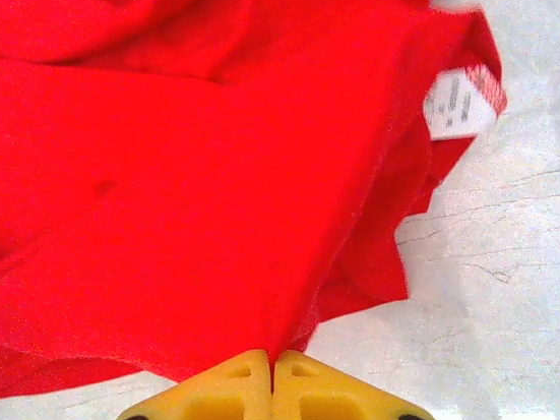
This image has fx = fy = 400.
> Judge whether point (x=100, y=417) lies more than 65 cm away from the camera. Reply YES or NO.
NO
> distance from point (x=315, y=121) to point (x=425, y=299) (centimeters)? Answer in a sentence.
Point (x=315, y=121) and point (x=425, y=299) sit about 10.8 cm from each other.
> Would you say point (x=315, y=121) sits under 40 cm away from the camera? Reply YES or NO.
YES
> In terms of depth, which comes first from the camera: point (x=349, y=306) or point (x=228, y=392)? Answer in a sentence.
Looking at point (x=349, y=306) and point (x=228, y=392), the camera sits closer to point (x=228, y=392).
> Please determine how far apart point (x=228, y=392) and point (x=264, y=417) are. Give it in centimeters. Answer in a sentence.
distance from point (x=228, y=392) to point (x=264, y=417) is roughly 1.1 cm
> From where this photo was taken, how far away is point (x=264, y=417) (centimeters)? Answer in a sentence.
The camera is separated from point (x=264, y=417) by 6.2 cm.
> Estimate the camera's range to point (x=143, y=163). Give it in centimeters. Answer in a sentence.
Point (x=143, y=163) lies at roughly 23.6 cm from the camera.
